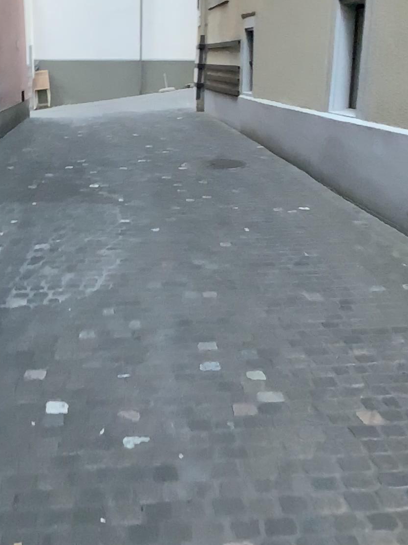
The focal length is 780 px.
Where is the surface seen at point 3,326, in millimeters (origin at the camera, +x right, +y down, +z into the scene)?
(-1001, 270, 3848)

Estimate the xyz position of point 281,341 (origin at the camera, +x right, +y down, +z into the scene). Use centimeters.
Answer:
(36, 32, 369)

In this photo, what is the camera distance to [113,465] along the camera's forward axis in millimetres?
2668

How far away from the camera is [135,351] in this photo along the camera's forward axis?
358 cm

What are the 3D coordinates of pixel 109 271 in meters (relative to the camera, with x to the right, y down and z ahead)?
(-0.57, -0.01, 4.70)

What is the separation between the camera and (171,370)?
11.1 ft

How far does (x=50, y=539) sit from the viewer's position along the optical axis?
2.28 metres

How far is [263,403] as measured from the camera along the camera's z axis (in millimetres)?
3109

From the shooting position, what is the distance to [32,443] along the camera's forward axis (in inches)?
110

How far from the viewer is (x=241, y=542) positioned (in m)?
2.29

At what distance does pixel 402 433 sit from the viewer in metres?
2.90

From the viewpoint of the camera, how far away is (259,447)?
110 inches
